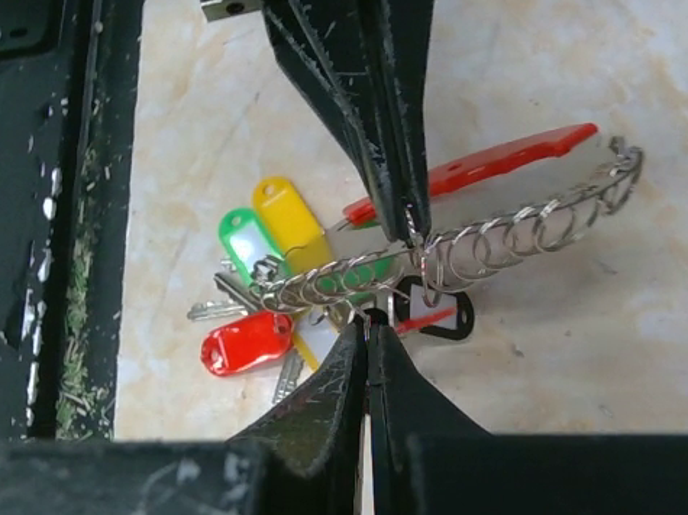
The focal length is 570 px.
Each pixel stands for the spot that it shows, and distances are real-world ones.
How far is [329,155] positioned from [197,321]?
0.103 m

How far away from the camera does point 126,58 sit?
0.352 meters

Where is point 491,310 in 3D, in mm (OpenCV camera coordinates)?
(65, 23, 245)

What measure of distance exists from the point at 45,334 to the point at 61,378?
0.024 meters

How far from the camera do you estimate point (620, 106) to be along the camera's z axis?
10.11 inches

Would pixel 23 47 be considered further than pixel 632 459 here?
Yes

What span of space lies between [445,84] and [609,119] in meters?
0.080

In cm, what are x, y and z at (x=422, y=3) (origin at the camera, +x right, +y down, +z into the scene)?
(1.9, -6.2, 13.7)

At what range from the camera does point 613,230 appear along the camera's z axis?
0.242 meters

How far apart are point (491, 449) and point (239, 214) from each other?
25.4 cm

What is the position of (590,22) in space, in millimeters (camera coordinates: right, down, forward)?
(122, -117, 272)

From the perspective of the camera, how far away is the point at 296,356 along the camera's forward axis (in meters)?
0.256

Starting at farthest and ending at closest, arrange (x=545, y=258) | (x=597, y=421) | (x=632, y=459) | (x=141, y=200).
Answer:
(x=141, y=200) → (x=545, y=258) → (x=597, y=421) → (x=632, y=459)

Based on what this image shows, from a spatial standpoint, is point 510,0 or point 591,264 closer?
point 591,264

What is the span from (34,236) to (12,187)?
1.36 inches

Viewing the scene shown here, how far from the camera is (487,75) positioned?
27.6cm

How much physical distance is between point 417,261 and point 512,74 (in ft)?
0.487

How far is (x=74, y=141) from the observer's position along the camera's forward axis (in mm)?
333

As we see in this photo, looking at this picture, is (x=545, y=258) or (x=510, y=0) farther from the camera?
(x=510, y=0)

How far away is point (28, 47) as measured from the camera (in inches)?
13.16

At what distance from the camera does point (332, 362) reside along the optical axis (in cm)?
12.4

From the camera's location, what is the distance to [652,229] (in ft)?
0.781

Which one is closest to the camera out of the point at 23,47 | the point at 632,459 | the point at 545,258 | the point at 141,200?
the point at 632,459
